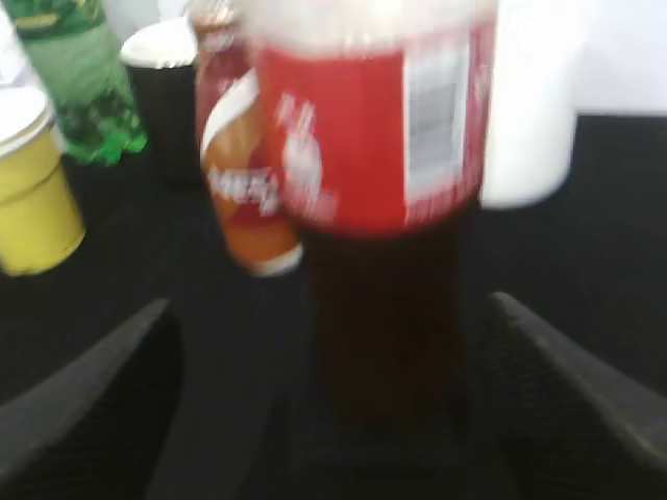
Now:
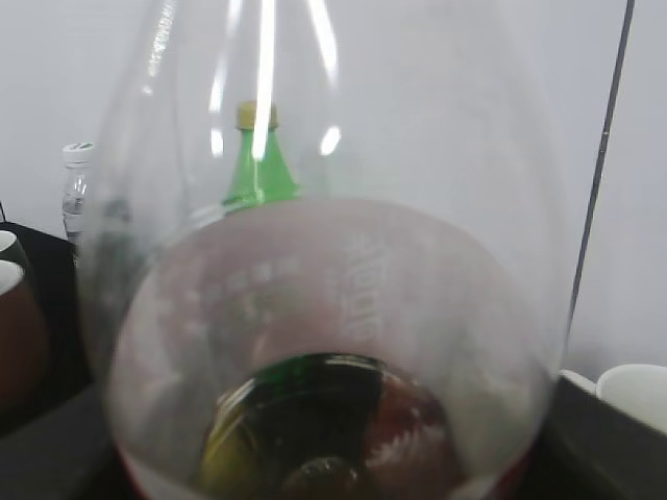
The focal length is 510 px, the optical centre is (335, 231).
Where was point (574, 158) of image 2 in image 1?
out of view
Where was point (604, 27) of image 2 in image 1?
out of view
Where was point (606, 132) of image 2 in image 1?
out of view
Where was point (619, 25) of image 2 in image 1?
out of view
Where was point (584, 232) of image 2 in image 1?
out of view
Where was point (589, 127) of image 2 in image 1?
out of view
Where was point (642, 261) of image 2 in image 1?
out of view
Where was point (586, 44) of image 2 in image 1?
out of view
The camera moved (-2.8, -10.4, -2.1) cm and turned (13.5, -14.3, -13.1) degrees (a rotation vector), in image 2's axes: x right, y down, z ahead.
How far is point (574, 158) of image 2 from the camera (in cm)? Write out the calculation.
Same point in image 1: out of view, so can't triangulate
Depth by eye ≈ 44.1 cm
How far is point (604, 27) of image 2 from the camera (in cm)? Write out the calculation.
Same point in image 1: out of view, so can't triangulate
Depth by eye ≈ 39.6 cm
